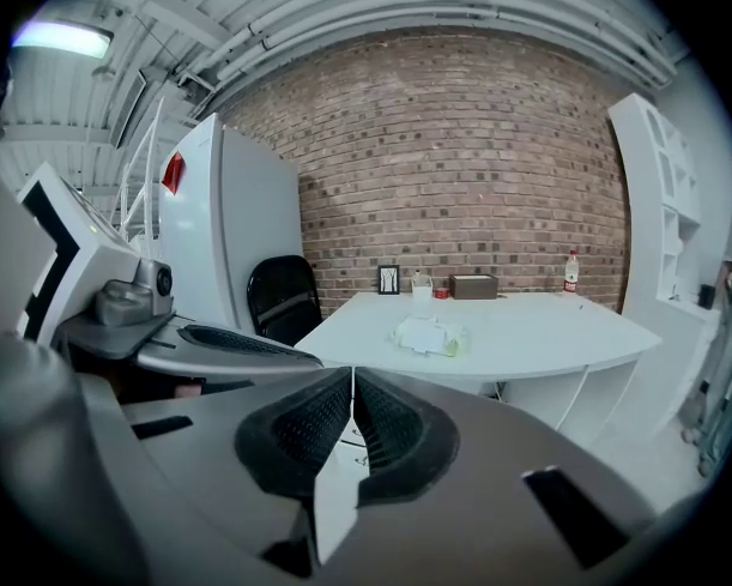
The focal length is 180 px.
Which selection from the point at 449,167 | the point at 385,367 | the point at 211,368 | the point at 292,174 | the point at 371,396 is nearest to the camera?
the point at 211,368

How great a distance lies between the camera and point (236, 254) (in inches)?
21.08

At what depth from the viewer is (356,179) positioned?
848mm

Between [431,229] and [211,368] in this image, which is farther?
[431,229]

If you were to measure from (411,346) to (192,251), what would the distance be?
762 millimetres

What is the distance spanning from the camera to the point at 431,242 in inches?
33.35

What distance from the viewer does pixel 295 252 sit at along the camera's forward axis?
2.896 ft

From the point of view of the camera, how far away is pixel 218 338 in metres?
0.09

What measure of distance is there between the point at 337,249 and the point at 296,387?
956 millimetres

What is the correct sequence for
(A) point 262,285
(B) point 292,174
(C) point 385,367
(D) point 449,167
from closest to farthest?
(C) point 385,367
(A) point 262,285
(D) point 449,167
(B) point 292,174

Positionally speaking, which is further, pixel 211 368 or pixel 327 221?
pixel 327 221

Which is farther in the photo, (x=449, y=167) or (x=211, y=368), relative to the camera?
(x=449, y=167)

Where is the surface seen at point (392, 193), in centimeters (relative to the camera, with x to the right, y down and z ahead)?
(13.6, -49.6, 82.8)

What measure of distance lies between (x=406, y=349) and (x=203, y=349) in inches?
17.54

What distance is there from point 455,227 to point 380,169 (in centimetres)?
47.6

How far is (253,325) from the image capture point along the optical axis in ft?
1.98

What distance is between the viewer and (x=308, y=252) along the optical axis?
1.03 meters

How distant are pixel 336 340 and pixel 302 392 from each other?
0.46 m

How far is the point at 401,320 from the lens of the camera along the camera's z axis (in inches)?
24.55

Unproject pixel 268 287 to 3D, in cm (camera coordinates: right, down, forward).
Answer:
(-37.4, -2.0, 64.7)

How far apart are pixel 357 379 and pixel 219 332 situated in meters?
0.09

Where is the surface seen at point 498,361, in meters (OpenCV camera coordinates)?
(0.308, 0.161, 0.359)

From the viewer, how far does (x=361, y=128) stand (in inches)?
29.85
